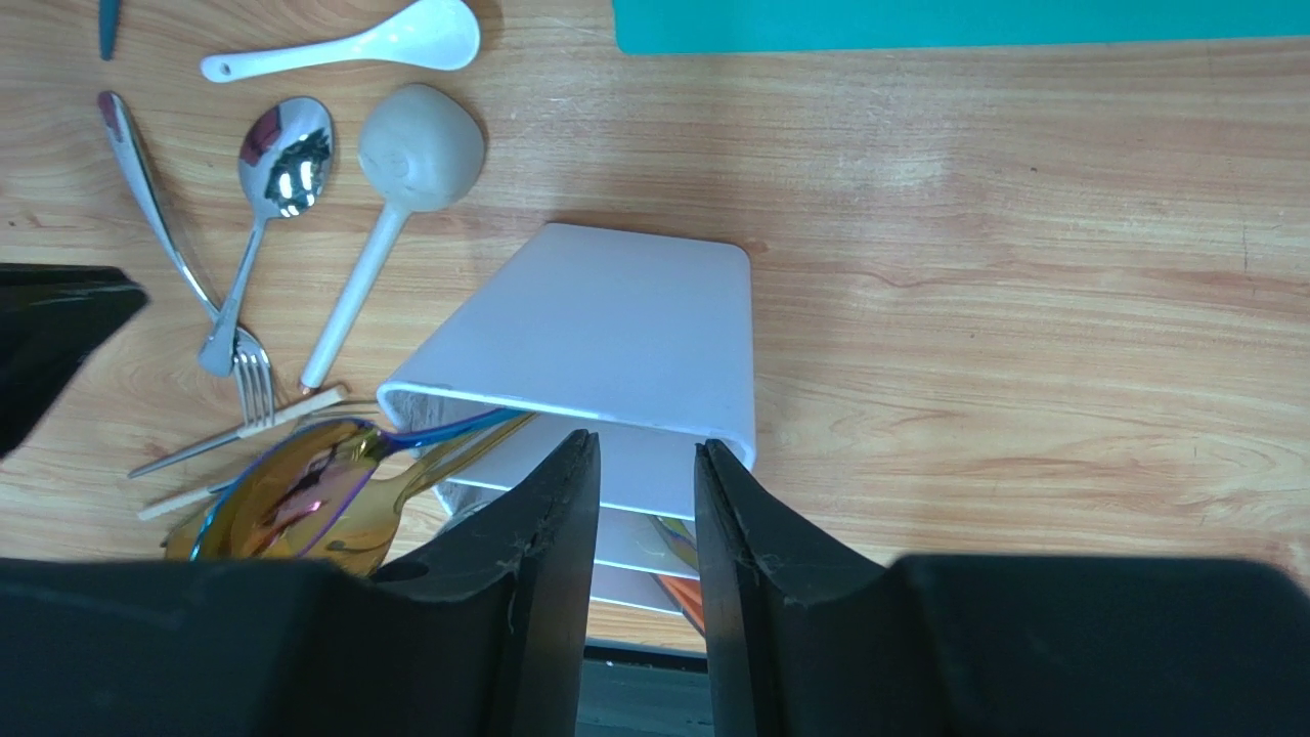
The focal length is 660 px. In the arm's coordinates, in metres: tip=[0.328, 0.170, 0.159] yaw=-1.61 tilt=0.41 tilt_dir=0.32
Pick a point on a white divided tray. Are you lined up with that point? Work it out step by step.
White divided tray: at (598, 339)
Going straight down, the gripper lands at: (658, 390)
Error right in the image ≈ -0.020 m
Error up in the image ≈ 0.002 m
Image right, in the arm's axes = (cos(yaw), sin(yaw)) = (cos(-1.61), sin(-1.61)) = (-0.039, -0.999)
Image up, in the arm's axes = (-sin(yaw), cos(yaw)) = (0.999, -0.039)
Move = error right × image right + error up × image up = -0.020 × (-0.039, -0.999) + 0.002 × (0.999, -0.039) = (0.003, 0.020) m
Goal = tip + move = (0.328, 0.170) + (0.003, 0.020) = (0.331, 0.190) m
Length of the move = √(0.003² + 0.020²) = 0.02022 m
Lined up (within 0.02 m)? 0.02022 ≥ 0.02, so no
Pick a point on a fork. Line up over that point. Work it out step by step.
Fork: at (252, 366)
Going straight down, the gripper lands at: (658, 390)
Error right in the image ≈ -0.234 m
Error up in the image ≈ -0.077 m (measured parallel to the ground, though from here the point appears above the landing spot)
Image right, in the arm's axes = (cos(yaw), sin(yaw)) = (cos(-1.61), sin(-1.61)) = (-0.039, -0.999)
Image up, in the arm's axes = (-sin(yaw), cos(yaw)) = (0.999, -0.039)
Move = error right × image right + error up × image up = -0.234 × (-0.039, -0.999) + (-0.077) × (0.999, -0.039) = (-0.068, 0.237) m
Goal = tip + move = (0.328, 0.170) + (-0.068, 0.237) = (0.260, 0.407) m
Length of the move = √((-0.068)² + 0.237²) = 0.247 m
Already lined up (within 0.02 m)? 0.247 ≥ 0.02, so no
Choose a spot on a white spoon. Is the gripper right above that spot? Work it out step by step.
White spoon: at (430, 37)
Going straight down, the gripper lands at: (658, 390)
Error right in the image ≈ -0.100 m
Error up in the image ≈ 0.078 m
Image right, in the arm's axes = (cos(yaw), sin(yaw)) = (cos(-1.61), sin(-1.61)) = (-0.039, -0.999)
Image up, in the arm's axes = (-sin(yaw), cos(yaw)) = (0.999, -0.039)
Move = error right × image right + error up × image up = -0.100 × (-0.039, -0.999) + 0.078 × (0.999, -0.039) = (0.082, 0.097) m
Goal = tip + move = (0.328, 0.170) + (0.082, 0.097) = (0.410, 0.267) m
Length of the move = √(0.082² + 0.097²) = 0.127 m
Lined up (within 0.02 m)? 0.127 ≥ 0.02, so no
